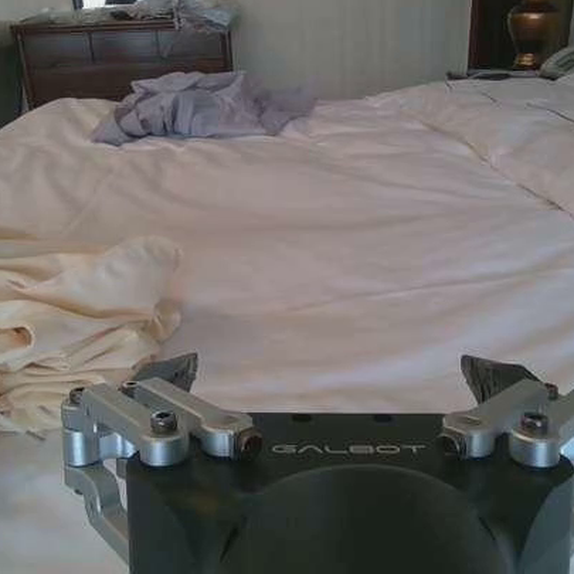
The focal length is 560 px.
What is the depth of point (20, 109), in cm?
346.1
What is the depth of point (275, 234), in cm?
65.8
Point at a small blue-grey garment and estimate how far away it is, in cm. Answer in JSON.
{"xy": [175, 105], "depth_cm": 120.5}
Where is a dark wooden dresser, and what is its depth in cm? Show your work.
Location: (71, 60)
Edge pixels: (23, 65), (229, 47)
Span in the image = √((229 − 23)² + (65 − 47)²) = 207 px
Actual span ≈ 111.8 cm
Distance from the camera = focal length × actual span / span in the image = 560 × 111.8 / 207 = 302.5 cm
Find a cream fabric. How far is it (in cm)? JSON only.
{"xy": [4, 318], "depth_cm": 36.5}
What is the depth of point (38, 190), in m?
0.817
